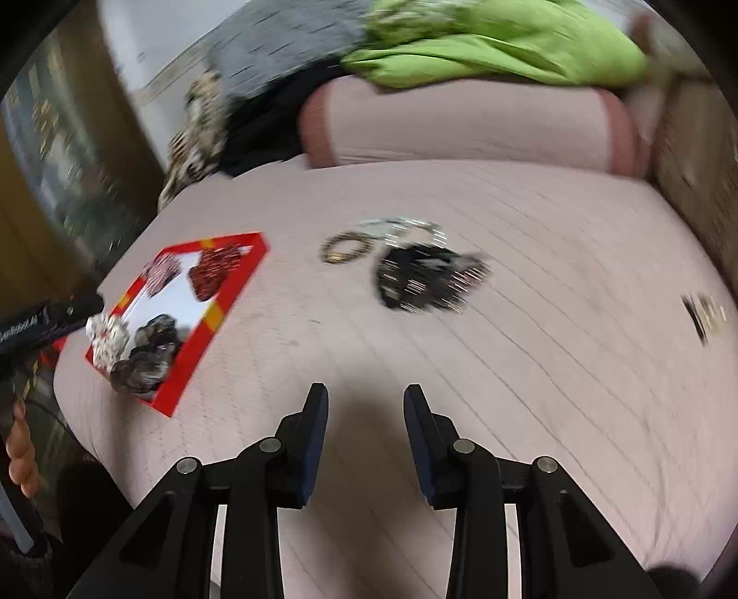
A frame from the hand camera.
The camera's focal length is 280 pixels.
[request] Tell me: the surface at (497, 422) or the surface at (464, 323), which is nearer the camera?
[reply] surface at (497, 422)
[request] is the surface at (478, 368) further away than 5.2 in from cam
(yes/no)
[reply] yes
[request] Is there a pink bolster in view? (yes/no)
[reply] yes
